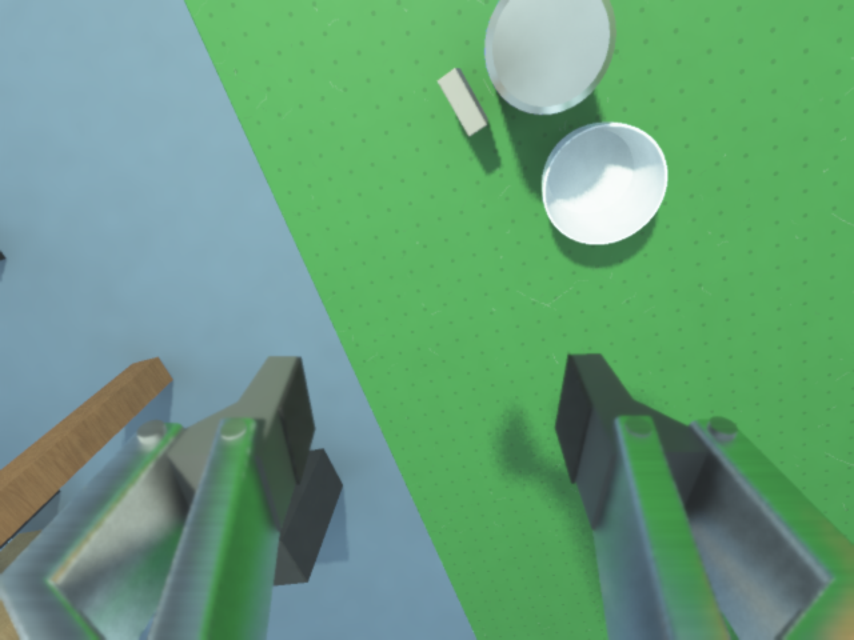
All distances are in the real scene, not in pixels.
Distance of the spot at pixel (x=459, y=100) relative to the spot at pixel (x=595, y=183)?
134 millimetres
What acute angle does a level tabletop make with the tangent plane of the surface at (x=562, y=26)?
0°
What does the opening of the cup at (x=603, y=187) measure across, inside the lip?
79 millimetres
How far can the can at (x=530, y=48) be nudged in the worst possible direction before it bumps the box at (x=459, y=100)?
16 millimetres
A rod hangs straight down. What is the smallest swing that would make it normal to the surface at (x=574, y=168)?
0°
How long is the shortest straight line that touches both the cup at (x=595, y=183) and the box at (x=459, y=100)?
50 millimetres
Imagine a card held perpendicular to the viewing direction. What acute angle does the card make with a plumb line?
62°
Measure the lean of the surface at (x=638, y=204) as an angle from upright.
7°
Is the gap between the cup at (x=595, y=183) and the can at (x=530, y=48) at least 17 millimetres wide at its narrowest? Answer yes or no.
Yes
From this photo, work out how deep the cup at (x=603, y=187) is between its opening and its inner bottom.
54 millimetres
